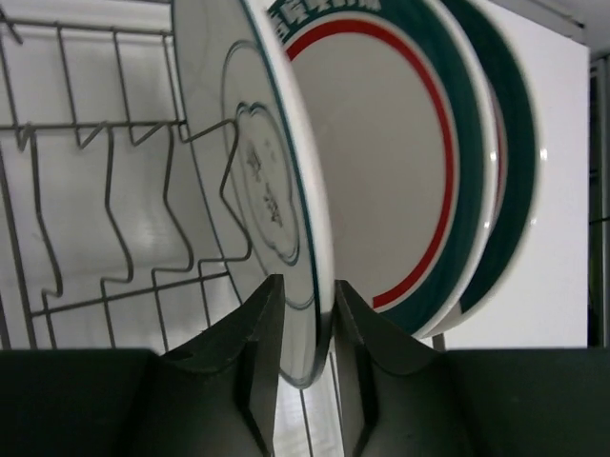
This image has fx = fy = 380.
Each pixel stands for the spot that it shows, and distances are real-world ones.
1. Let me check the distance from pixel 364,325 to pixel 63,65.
26.2 centimetres.
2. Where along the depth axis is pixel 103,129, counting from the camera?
25.2 centimetres.
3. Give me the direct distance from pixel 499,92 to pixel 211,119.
14.7 centimetres.
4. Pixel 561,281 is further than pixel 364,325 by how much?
39.9 centimetres.
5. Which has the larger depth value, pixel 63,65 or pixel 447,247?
Pixel 63,65.
